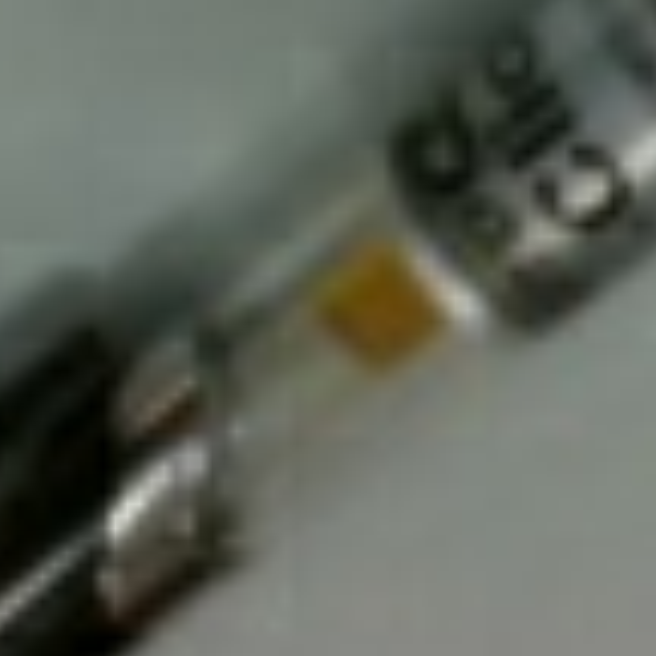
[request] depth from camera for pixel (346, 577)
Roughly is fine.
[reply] 10 centimetres
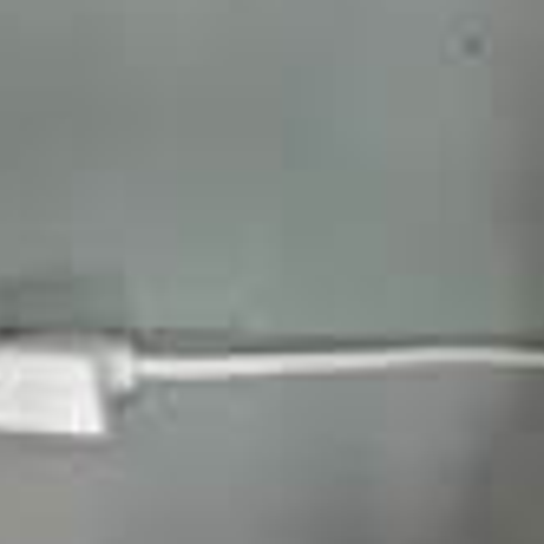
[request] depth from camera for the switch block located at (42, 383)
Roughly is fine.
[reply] 33 centimetres
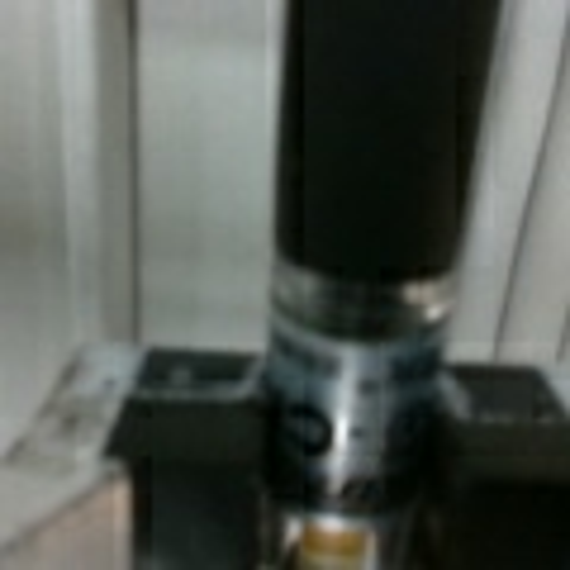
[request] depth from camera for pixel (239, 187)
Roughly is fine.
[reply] 13 centimetres
